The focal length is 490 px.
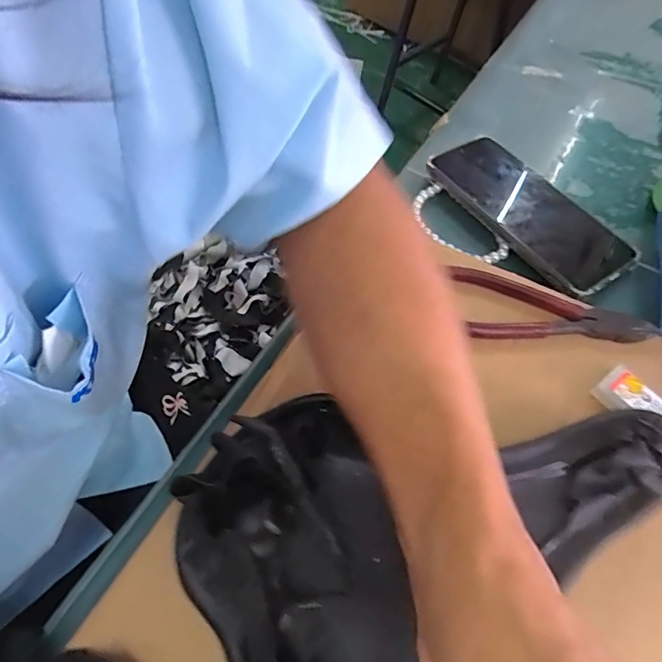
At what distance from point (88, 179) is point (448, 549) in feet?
0.583

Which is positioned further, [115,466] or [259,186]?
[115,466]

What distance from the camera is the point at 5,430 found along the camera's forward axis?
23.7cm

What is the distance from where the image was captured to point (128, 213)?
0.197 metres

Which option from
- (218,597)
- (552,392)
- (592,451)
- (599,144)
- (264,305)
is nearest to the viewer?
(218,597)

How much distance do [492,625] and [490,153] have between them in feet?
1.257

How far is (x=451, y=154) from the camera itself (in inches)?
16.02

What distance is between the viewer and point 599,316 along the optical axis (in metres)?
0.318

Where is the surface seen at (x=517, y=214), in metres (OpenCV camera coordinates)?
(0.142, -0.089, 0.373)

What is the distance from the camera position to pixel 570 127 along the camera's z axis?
462 mm

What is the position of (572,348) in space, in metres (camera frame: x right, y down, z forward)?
(0.155, 0.011, 0.313)

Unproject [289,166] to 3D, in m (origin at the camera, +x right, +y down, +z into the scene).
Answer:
(-0.016, -0.065, 0.193)

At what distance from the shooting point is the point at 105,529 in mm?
424

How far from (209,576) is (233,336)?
3.090 ft

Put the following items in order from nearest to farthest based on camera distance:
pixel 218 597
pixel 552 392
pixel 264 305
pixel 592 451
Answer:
pixel 218 597 → pixel 592 451 → pixel 552 392 → pixel 264 305

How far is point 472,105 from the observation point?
1.586ft

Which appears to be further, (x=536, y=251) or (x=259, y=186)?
(x=536, y=251)

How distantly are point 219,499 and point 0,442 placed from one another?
124 mm

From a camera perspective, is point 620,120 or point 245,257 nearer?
point 620,120

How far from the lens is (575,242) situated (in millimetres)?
358

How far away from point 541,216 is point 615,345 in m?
0.116

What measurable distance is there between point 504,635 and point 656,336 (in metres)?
0.266

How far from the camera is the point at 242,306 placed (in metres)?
1.104
